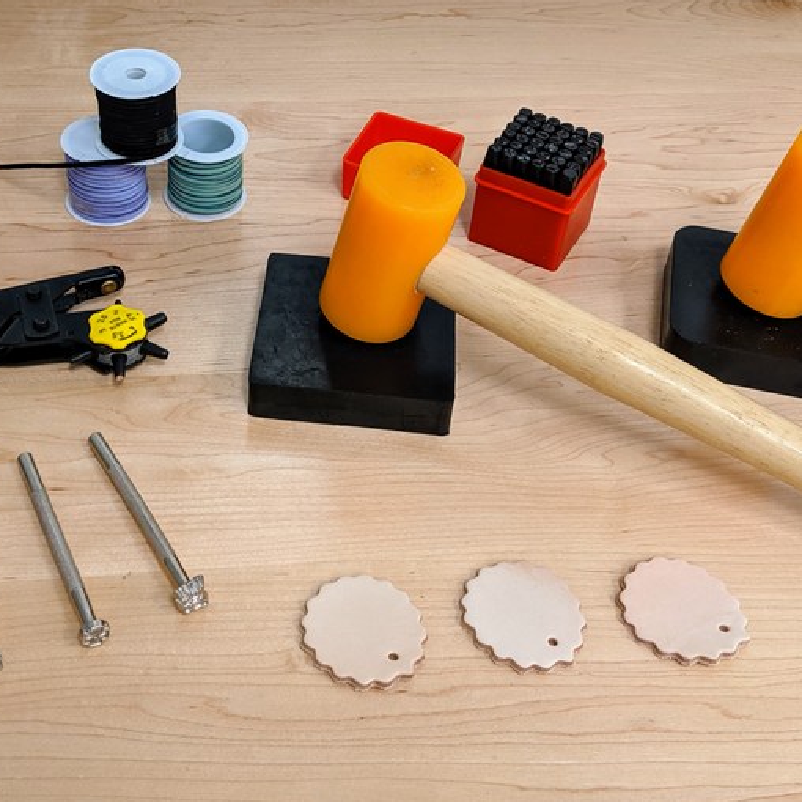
* **the square rubber block located at (757,335) distance to camera:** 69.7 cm
* **required jaw opening for the spool of black thread located at (137,103):** 4.8 cm
